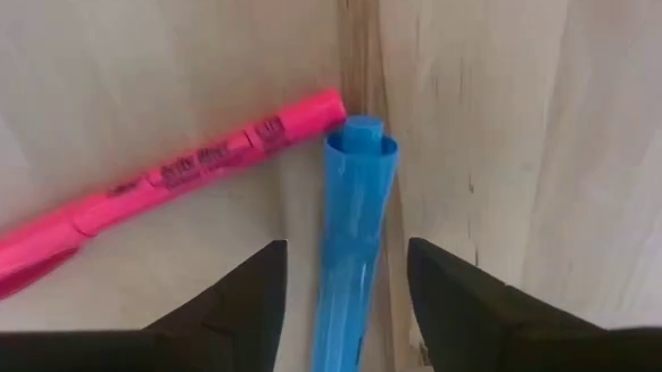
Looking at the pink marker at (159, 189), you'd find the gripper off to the right in this shot.
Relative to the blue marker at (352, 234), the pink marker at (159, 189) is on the left in the image.
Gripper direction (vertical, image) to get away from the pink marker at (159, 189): down.
